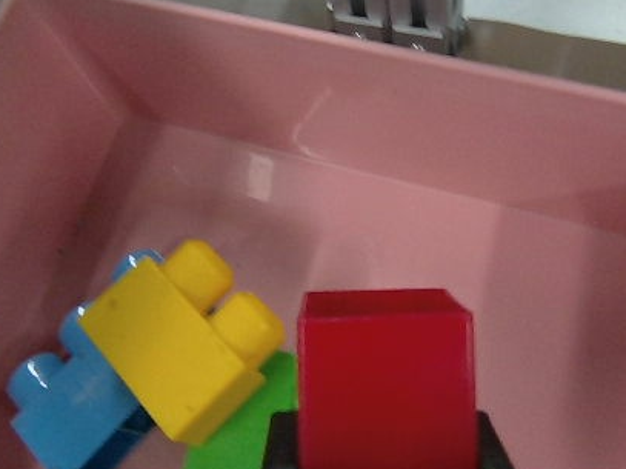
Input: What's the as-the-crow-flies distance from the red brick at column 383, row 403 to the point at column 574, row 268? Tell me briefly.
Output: 22.5 cm or so.
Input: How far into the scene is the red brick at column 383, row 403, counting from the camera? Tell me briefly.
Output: The depth is 12.8 cm.
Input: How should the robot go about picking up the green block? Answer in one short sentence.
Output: Move the yellow block off it first, since that block covers part of it.
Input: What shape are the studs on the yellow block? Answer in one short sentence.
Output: They are short, rounded cylinders.
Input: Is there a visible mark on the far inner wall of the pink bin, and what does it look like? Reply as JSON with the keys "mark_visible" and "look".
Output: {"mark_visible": true, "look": "a pale, thin, curved streak"}
